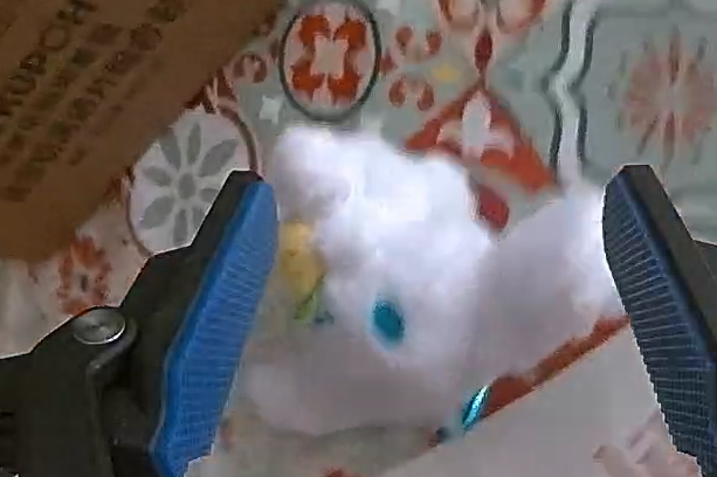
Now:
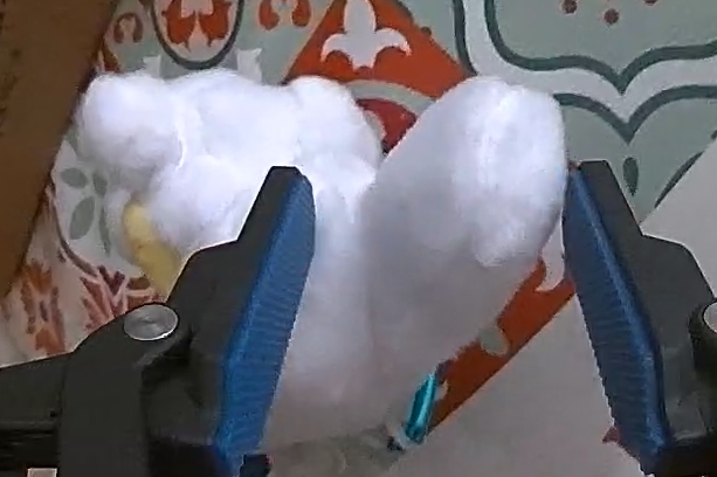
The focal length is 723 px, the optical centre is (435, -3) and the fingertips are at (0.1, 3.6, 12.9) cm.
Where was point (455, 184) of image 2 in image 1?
[564, 249]
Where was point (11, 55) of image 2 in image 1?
[152, 66]
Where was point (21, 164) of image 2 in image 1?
[112, 154]
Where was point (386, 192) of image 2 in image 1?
[508, 248]
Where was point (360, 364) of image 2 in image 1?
[457, 366]
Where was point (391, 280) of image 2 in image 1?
[497, 306]
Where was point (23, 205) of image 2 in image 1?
[95, 187]
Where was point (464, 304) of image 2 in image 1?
[548, 333]
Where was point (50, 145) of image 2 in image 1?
[141, 144]
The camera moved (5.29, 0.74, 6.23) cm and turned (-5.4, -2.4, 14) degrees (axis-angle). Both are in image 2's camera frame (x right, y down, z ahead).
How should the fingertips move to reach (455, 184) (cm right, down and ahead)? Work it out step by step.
Same point in image 1: (564, 249)
Lens distortion: too large to triangulate
Estimated depth ≈ 10.7 cm
Right of the camera = (x − centre x) × depth ÷ focal length = (455 − 435) × 10.7 ÷ 723 = 0.3 cm
Down from the camera = (y − centre y) × depth ÷ focal length = (184 − (-3)) × 10.7 ÷ 723 = 2.8 cm
From the fingertips = (right, down, depth) − fingertips = (0.3, 2.8, 10.7) − (0.1, 3.6, 12.9) = (0.2, -0.8, -2.2) cm
Between the fingers? maybe
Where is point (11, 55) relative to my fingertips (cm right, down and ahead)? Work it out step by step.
Same point in image 1: (152, 66)
Lens distortion: too large to triangulate
Estimated depth ≈ 22.6 cm
Right of the camera ≈ -15.2 cm
Down from the camera ≈ 2.1 cm
From the fingertips = (right, down, depth) − fingertips = (-15.2, 2.1, 22.6) − (0.1, 3.6, 12.9) = (-15.3, -1.5, 9.7) cm
Between the fingers? no
